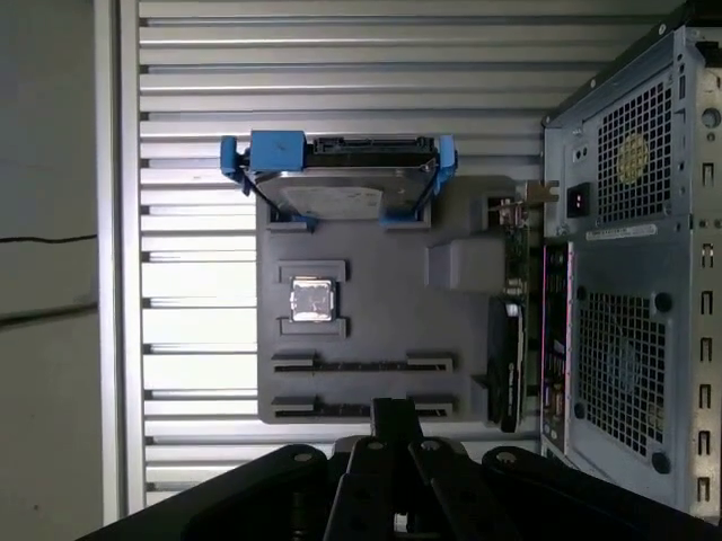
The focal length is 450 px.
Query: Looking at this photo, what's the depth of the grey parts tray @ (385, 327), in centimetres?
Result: About 37.0 cm
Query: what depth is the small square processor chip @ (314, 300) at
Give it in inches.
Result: About 14.1 in
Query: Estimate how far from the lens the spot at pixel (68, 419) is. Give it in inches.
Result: About 46.8 in
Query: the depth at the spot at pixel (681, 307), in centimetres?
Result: About 21.2 cm
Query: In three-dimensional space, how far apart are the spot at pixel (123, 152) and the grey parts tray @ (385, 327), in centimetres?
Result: About 26.7 cm
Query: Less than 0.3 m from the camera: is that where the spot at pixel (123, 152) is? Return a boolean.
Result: False
